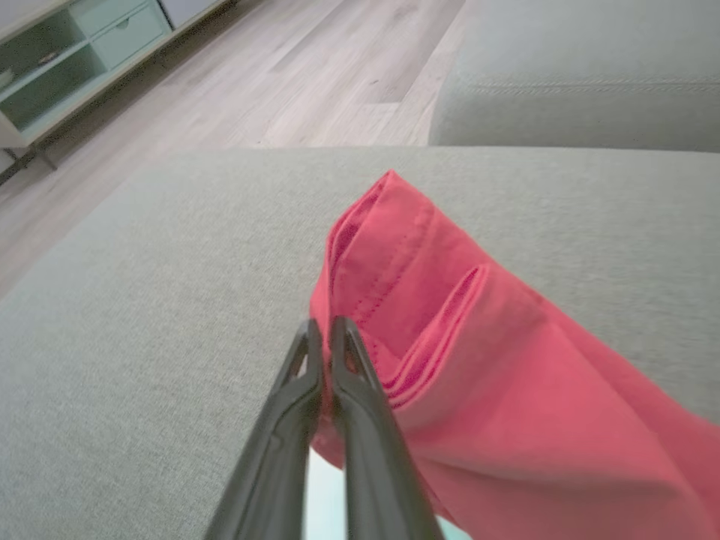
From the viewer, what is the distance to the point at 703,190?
0.775 ft

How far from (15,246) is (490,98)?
1.748 metres

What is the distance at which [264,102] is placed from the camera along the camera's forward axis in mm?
1546

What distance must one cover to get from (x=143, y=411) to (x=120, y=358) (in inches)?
2.39

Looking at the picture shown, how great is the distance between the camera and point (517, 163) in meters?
0.297

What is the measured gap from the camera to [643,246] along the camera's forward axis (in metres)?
0.213

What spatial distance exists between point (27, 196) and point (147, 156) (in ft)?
2.315

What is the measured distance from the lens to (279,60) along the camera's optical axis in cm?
185.1

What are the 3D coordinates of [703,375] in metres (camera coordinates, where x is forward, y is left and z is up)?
(0.160, -0.144, -0.044)

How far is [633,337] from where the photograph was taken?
17.9 cm

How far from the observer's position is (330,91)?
1428 mm

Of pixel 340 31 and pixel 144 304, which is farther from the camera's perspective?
pixel 340 31

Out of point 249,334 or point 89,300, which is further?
point 89,300

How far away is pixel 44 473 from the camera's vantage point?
21.4 centimetres

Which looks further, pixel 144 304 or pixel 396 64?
pixel 396 64

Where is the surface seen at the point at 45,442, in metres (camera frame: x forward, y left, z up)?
(0.230, 0.226, -0.123)

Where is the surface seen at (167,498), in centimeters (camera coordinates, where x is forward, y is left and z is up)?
(18.2, 10.5, -12.5)

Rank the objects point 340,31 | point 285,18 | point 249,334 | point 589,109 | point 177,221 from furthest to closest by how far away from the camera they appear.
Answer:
point 285,18 > point 340,31 > point 589,109 > point 177,221 > point 249,334

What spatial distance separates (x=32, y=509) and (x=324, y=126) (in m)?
1.228

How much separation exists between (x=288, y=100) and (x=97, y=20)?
1.040m

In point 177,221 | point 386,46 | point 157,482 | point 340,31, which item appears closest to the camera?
point 157,482

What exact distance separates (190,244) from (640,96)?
47.9 centimetres

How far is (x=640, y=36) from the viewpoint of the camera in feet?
1.401
